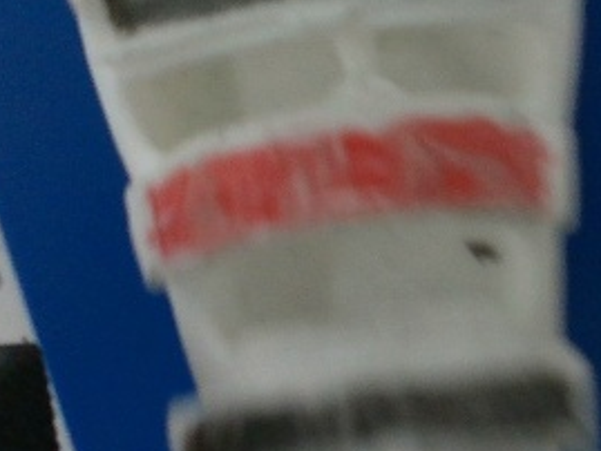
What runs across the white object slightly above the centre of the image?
A red band.
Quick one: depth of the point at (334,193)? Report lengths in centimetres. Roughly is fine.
about 11 cm
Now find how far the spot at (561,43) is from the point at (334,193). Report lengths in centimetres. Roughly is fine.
about 3 cm
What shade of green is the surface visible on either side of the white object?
The surface on either side of the white object is blue rather than green.
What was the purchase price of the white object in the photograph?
The photograph cannot show this.
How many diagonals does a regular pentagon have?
A regular pentagon has five diagonals.
